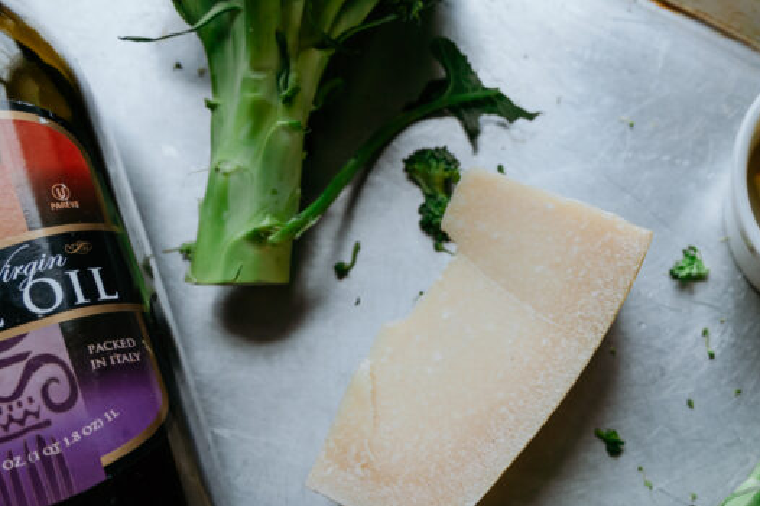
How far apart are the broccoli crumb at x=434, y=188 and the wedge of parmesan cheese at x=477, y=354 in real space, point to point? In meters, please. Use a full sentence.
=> The wedge of parmesan cheese at x=477, y=354 lies at a distance from the broccoli crumb at x=434, y=188 of about 0.062 m.
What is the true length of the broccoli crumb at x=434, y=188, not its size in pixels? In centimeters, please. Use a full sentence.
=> Physically, the broccoli crumb at x=434, y=188 is about 3.4 cm in length.
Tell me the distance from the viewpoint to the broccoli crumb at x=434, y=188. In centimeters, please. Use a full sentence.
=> The broccoli crumb at x=434, y=188 has a depth from the camera of 43.2 cm.
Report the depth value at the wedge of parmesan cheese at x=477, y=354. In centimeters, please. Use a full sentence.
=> The wedge of parmesan cheese at x=477, y=354 appears at a camera distance of 41.3 cm.
